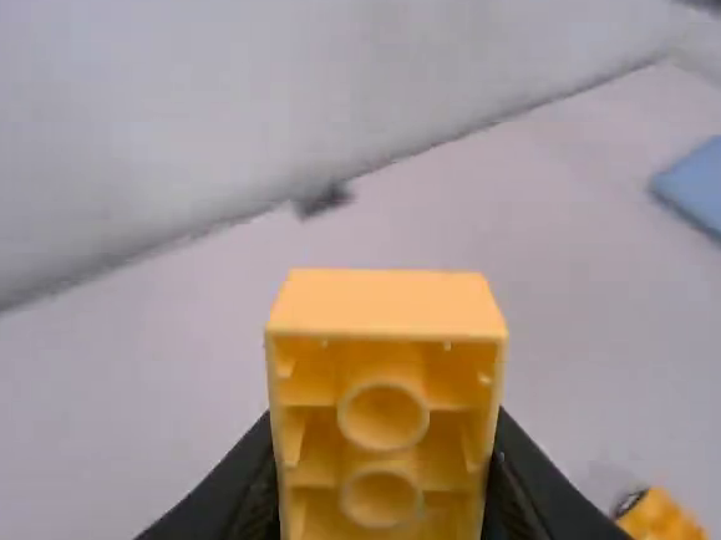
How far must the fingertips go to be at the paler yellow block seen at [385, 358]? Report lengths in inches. about 1.3 in
